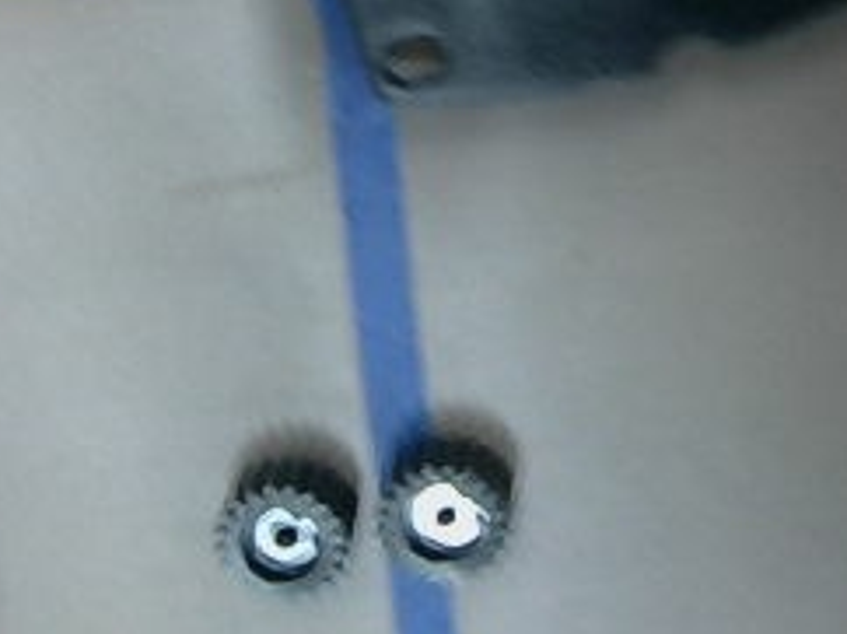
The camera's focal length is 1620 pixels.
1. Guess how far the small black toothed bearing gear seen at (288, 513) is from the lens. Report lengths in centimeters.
25.8 centimetres.
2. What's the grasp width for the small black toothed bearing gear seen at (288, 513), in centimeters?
2.1 centimetres.
